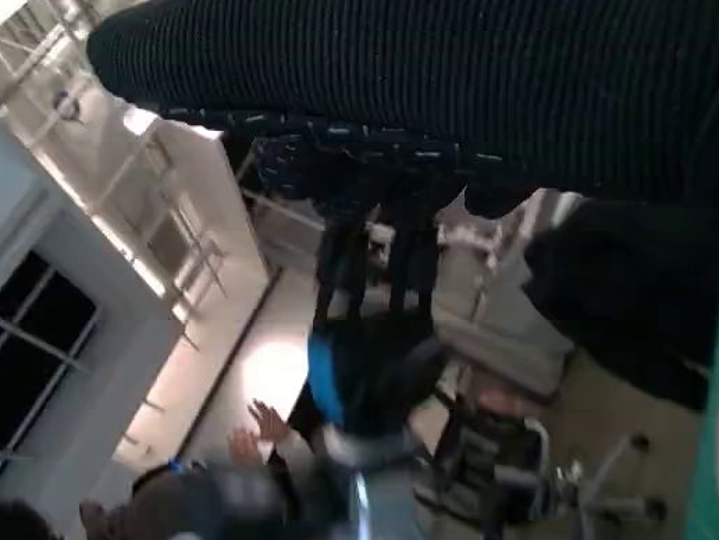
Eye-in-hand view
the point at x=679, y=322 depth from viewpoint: 1.33 metres.
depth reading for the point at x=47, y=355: 3.08 metres.
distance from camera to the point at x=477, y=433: 2.47 metres.
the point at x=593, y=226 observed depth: 1.23 metres.
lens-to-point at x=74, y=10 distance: 2.32 metres.
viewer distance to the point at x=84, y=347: 3.40 metres.
